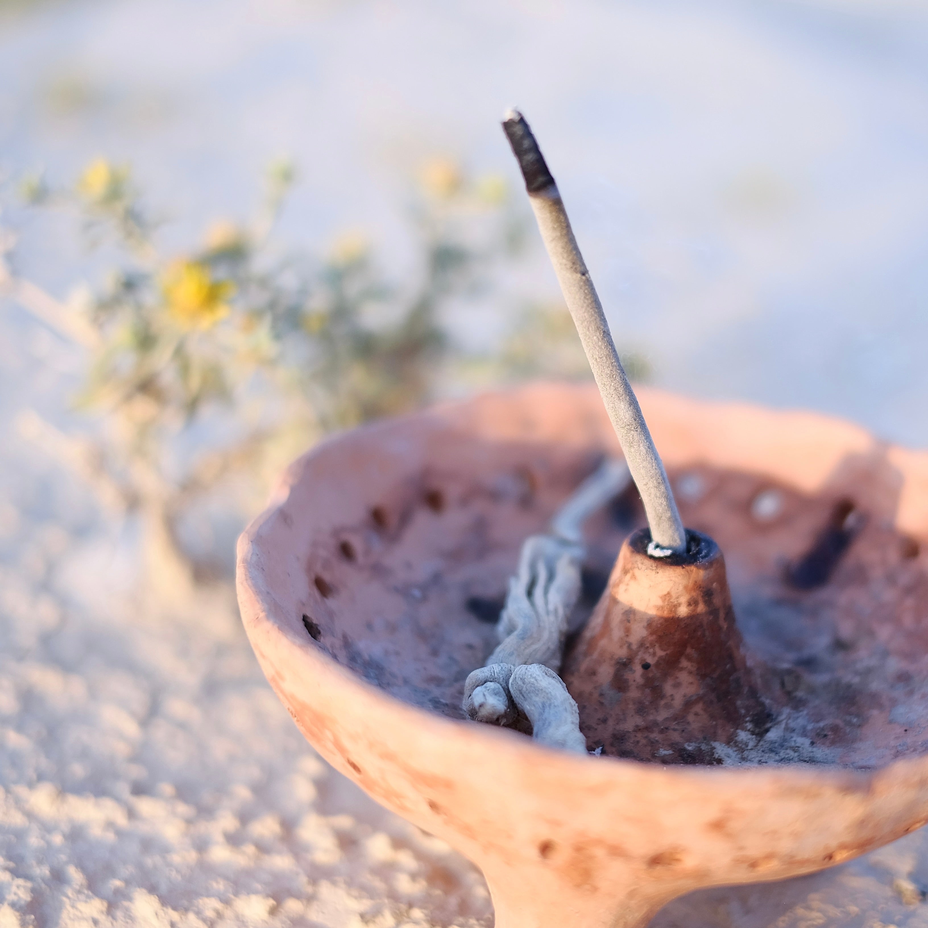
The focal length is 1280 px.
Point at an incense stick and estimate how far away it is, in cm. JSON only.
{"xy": [596, 340], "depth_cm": 16.7}
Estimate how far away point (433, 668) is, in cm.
19.0
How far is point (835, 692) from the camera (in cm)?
19.0
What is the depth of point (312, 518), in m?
0.197
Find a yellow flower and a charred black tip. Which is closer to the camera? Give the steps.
Yellow flower: pixel (195, 295), depth ~ 24.6 cm
Charred black tip: pixel (527, 152), depth ~ 15.6 cm
Depths: 15.6 < 24.6
Closer: charred black tip
